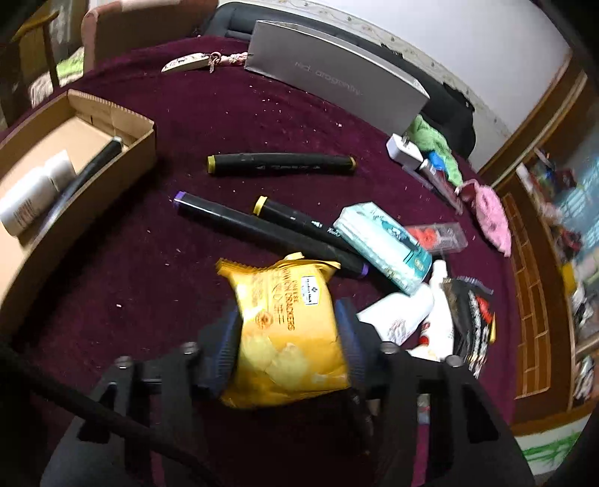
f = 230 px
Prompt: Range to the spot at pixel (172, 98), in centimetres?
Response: 21.3

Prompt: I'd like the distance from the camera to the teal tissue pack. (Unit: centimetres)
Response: 14.3

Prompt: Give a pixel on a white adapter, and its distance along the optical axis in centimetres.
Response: (403, 153), 26.3 cm

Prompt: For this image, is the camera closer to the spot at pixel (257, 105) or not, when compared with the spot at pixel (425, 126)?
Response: Yes

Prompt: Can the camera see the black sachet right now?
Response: Yes

